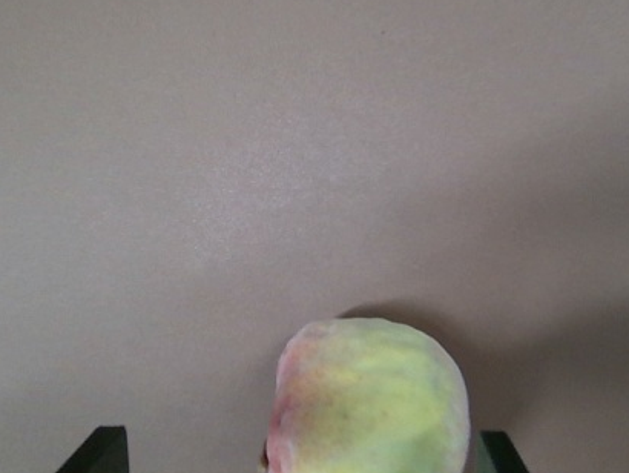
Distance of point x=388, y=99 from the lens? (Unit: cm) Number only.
22.2
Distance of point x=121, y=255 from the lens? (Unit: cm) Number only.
26.1
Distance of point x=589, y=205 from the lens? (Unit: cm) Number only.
20.6
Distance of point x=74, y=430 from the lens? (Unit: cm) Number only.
27.7
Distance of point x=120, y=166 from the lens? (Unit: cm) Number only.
25.6
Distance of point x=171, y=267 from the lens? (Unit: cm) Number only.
25.5
